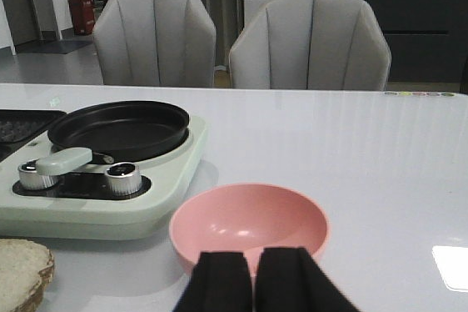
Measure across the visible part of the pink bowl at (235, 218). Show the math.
True size ≈ 12.9 cm
Edge pixels: (170, 225), (328, 233)
Size in the image = √((328 - 170)² + (233 - 225)²) = 158 px
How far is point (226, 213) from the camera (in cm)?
39.2
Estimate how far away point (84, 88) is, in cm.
91.2
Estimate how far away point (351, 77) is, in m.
1.23
